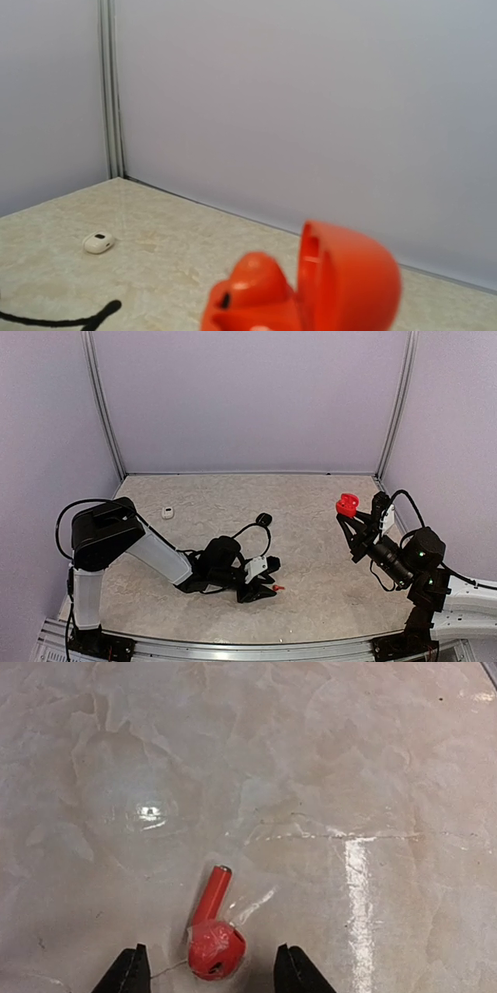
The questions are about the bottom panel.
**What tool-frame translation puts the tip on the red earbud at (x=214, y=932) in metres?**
Right: 0.001 m, up: 0.009 m, forward: 0.005 m.

